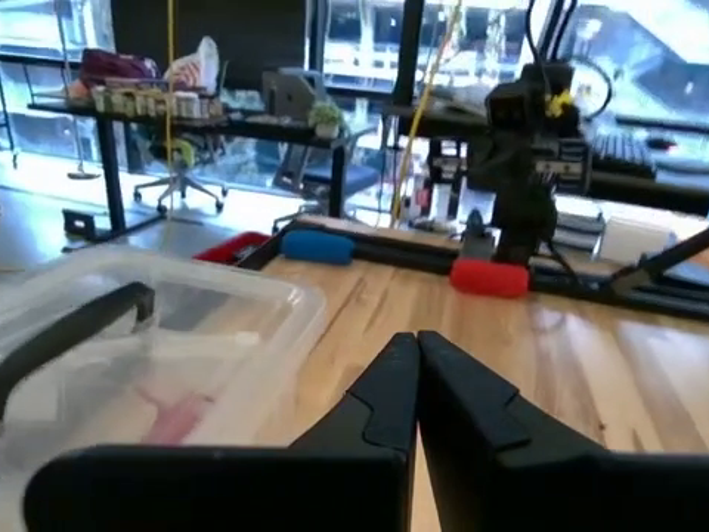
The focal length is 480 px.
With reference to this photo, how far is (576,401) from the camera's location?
0.468 meters

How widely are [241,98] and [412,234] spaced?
2835mm

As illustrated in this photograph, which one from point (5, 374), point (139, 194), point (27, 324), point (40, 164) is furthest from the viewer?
point (40, 164)

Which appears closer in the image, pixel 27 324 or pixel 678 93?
pixel 27 324

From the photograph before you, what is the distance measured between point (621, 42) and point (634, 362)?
3.263 metres

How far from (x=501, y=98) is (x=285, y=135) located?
2.012 meters

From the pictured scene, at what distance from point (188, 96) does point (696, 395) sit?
263.8 cm

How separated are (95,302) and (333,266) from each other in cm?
46.5

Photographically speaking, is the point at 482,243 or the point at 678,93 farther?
the point at 678,93

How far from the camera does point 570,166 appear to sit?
0.504 metres

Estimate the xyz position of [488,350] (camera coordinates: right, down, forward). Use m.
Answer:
(0.152, 0.097, 0.539)

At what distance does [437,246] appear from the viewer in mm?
795

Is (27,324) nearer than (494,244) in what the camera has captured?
Yes

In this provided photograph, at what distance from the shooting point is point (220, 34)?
3.327 m

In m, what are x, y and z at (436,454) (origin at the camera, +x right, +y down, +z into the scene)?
(0.015, 0.033, 0.084)

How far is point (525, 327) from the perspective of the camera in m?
0.590

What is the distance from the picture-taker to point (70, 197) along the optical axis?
3.462 meters

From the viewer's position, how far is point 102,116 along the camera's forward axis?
268.2 centimetres

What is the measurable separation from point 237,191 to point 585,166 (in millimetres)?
3288

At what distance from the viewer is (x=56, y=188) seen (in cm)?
361.0

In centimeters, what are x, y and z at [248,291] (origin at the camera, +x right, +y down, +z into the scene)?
(-7.4, 1.8, 33.8)

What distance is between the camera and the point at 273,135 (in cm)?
244.3

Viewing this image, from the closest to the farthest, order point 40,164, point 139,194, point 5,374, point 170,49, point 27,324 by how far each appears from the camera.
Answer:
1. point 5,374
2. point 27,324
3. point 170,49
4. point 139,194
5. point 40,164
